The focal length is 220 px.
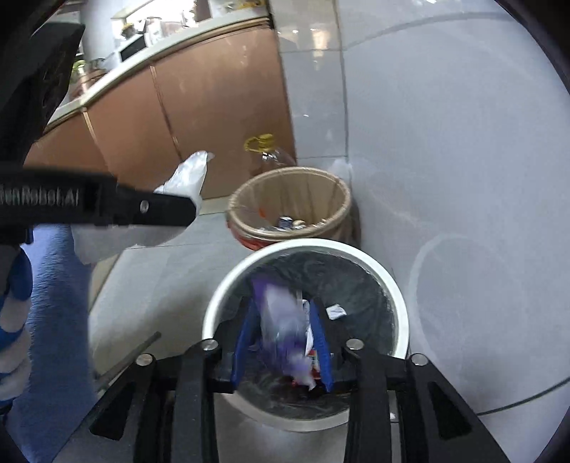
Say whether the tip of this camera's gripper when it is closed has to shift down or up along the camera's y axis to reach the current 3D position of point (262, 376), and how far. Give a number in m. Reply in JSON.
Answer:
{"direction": "down", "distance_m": 0.138}

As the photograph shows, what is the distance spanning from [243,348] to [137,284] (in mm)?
868

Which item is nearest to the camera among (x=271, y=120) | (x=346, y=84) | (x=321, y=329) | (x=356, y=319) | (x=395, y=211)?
(x=321, y=329)

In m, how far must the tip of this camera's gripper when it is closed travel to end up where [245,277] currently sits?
0.181

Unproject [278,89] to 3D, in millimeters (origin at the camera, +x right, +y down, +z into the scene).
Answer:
(-9, -499, 558)

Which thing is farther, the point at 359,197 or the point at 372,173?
the point at 359,197

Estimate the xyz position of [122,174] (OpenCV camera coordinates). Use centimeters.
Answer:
(-75.6, -34.8, 79.6)

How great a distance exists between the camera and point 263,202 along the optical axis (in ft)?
1.905

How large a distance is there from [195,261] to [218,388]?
0.772 meters

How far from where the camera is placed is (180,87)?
0.541m

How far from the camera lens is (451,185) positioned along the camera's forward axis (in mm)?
121

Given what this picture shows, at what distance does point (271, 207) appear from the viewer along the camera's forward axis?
2.004 feet

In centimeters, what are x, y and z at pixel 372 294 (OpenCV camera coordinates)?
(12.3, 6.2, 27.4)

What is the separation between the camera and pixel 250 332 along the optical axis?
9.2 centimetres

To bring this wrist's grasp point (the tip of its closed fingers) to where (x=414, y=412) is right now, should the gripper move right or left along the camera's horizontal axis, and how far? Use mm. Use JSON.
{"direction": "right", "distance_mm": 40}

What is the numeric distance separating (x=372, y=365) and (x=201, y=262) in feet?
2.543

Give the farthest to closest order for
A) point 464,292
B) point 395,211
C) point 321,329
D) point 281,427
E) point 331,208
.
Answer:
point 331,208 → point 395,211 → point 281,427 → point 464,292 → point 321,329

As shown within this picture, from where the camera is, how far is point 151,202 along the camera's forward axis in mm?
88

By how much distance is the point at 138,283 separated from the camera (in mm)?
737

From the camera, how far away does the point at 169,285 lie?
0.712 metres

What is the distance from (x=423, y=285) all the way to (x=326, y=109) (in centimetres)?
46.6

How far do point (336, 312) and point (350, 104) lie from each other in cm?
43.4

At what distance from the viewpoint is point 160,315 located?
62.5 cm

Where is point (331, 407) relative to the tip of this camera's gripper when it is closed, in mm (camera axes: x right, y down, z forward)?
(53, 138, 59)

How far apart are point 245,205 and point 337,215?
22.2 cm

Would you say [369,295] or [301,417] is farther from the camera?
[369,295]

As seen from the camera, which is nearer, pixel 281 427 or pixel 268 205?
pixel 281 427
